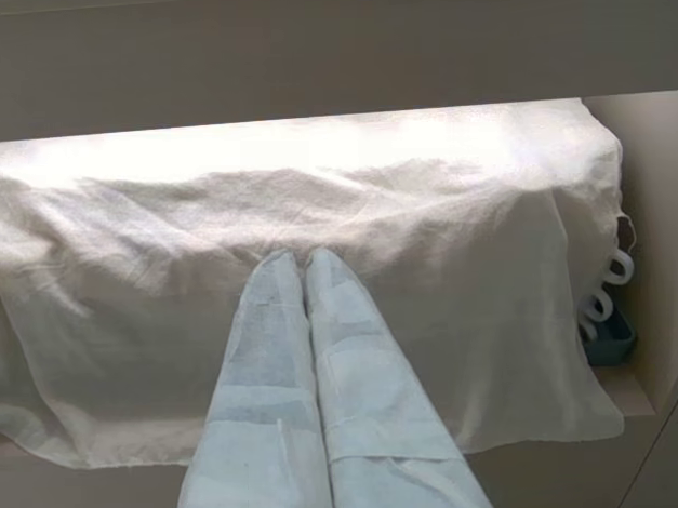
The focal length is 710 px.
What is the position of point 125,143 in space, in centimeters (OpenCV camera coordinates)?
(-24.4, -12.7, 79.6)

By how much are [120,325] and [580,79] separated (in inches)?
19.72

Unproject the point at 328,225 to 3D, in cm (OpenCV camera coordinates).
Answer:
(-1.4, -3.0, 76.4)

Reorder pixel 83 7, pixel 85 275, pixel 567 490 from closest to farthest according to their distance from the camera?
pixel 83 7
pixel 85 275
pixel 567 490

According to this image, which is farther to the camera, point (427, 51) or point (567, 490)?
point (567, 490)

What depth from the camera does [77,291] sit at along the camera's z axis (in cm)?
73.3

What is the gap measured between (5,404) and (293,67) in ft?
1.682

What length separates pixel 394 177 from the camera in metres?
0.798

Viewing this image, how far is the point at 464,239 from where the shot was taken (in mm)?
755

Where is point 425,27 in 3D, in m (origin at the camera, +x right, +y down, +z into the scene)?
(0.054, -0.147, 0.488)

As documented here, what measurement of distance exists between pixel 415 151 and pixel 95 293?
38.6cm

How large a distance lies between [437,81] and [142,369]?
45.4 cm

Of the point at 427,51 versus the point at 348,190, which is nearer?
the point at 427,51

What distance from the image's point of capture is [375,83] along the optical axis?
50.9cm

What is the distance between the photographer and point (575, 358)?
0.794 metres

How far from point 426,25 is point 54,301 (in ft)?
1.561

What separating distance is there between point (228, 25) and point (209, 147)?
350 mm

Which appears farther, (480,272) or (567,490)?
(567,490)

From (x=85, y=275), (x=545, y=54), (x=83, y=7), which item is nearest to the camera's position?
(x=83, y=7)

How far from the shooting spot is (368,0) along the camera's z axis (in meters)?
0.469

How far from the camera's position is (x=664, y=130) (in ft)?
2.560

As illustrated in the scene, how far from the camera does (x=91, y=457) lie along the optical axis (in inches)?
28.96

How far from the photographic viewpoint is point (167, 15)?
1.487ft
